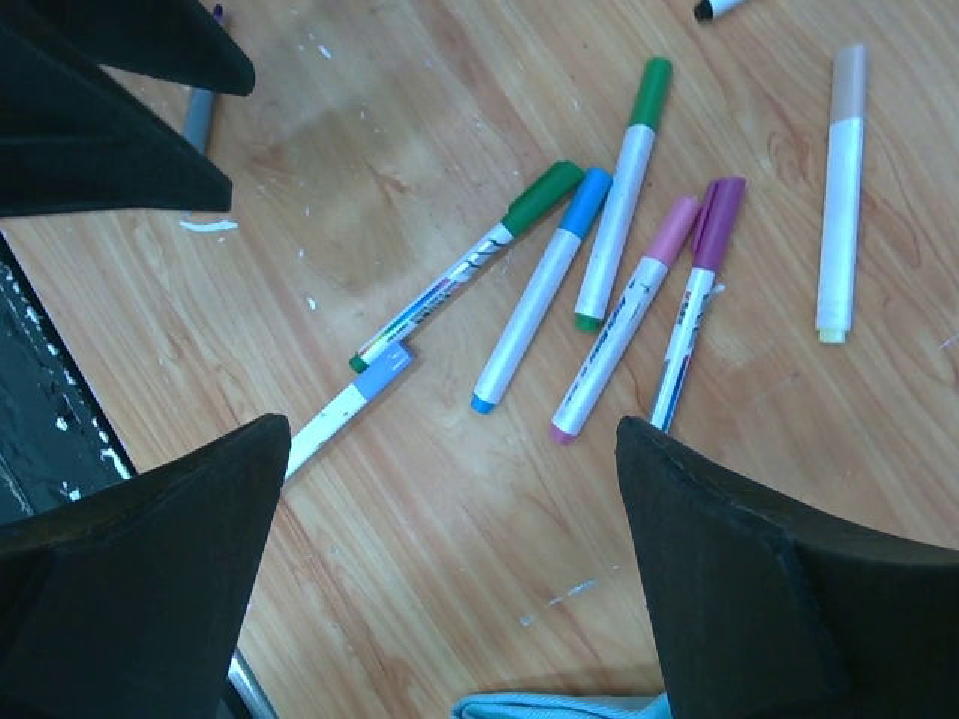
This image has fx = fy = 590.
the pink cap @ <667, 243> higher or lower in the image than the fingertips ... higher
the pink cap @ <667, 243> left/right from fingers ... right: 90 millimeters
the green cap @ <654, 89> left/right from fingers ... right: 84 millimeters
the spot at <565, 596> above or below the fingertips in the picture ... below
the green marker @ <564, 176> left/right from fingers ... right: 46 millimeters
